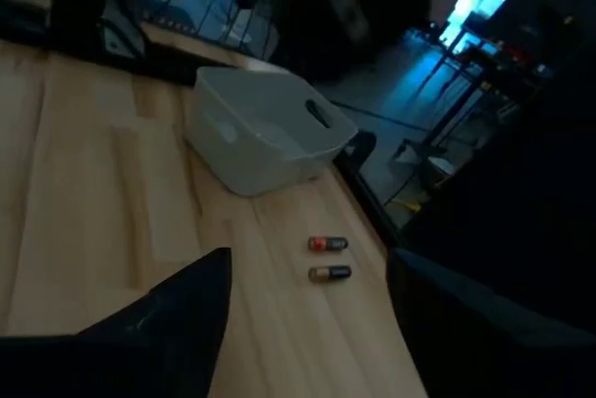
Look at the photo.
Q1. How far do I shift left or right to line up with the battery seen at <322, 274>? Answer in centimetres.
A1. right: 3.7

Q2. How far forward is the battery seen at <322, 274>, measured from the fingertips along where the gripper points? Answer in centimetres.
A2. 21.5

